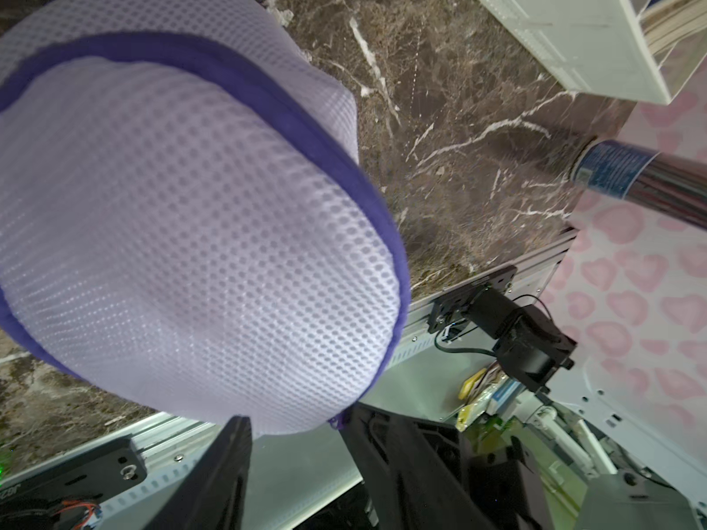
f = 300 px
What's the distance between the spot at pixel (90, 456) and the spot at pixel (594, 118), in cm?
~69.1cm
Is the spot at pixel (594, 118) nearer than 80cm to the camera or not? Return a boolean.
true
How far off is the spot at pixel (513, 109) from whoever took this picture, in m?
~0.329m
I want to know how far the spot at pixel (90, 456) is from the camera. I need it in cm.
~23.6cm
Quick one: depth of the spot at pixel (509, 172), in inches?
~15.5in
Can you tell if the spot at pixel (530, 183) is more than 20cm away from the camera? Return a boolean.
true
